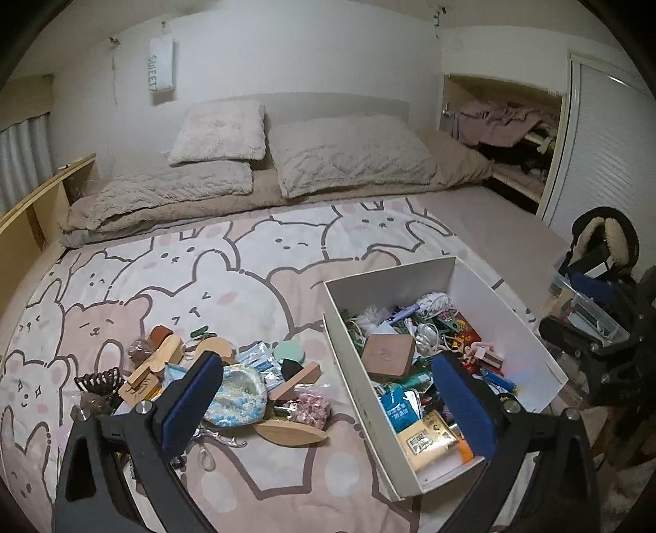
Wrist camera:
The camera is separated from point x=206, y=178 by 77.9 cm.
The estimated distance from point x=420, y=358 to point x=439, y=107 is 155.3 cm.
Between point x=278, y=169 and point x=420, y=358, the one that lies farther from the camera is point x=278, y=169.
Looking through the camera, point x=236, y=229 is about 71.6 cm away.
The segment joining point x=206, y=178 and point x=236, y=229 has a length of 27.2 cm.
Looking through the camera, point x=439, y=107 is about 117.1 cm away.
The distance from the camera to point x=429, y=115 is 120.1 cm.
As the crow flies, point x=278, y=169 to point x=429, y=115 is 104.1 cm.
